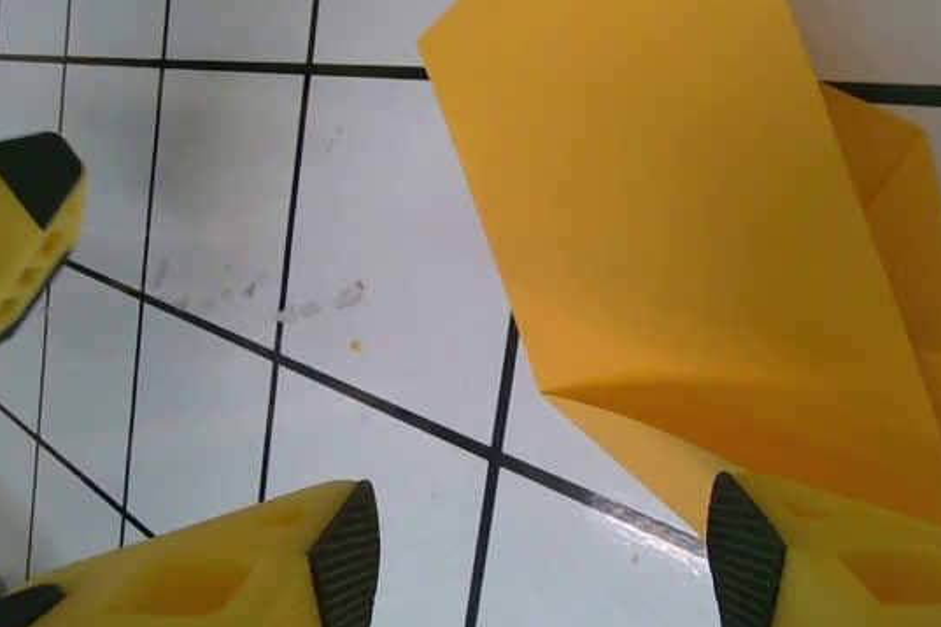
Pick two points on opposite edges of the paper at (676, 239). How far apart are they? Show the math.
Real size ≈ 9.5 cm
Endpoints: (511, 298), (926, 152)
Size in the image = √((926 − 511)² + (298 − 152)²) = 440 px
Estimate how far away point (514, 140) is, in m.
0.159
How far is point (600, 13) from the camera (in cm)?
13.3
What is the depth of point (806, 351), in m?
0.124
